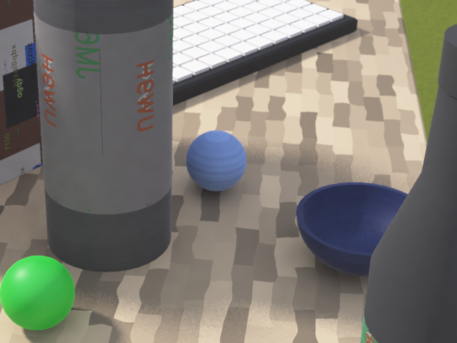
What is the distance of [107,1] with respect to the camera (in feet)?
1.769

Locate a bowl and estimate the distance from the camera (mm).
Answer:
(347, 223), 663 mm

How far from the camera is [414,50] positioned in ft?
9.474

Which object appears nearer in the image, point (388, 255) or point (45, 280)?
point (388, 255)

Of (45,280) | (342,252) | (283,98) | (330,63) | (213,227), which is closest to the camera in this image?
(45,280)

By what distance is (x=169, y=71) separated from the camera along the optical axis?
1.931 feet

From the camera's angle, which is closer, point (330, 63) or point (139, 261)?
point (139, 261)

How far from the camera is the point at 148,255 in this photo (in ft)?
2.061

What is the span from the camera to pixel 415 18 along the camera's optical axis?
3.097 metres

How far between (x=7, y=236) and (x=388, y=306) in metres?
0.333

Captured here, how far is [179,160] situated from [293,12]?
0.266 meters

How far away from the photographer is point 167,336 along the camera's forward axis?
572mm

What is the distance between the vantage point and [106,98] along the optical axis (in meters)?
0.566

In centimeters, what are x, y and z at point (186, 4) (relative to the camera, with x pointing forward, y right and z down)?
(95.8, -3.8, -15.1)

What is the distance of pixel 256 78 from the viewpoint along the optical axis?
0.865m

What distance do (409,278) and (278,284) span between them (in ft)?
0.817

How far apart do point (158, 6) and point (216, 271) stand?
0.540ft

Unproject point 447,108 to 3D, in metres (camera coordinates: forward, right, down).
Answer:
(0.351, 0.073, -0.021)
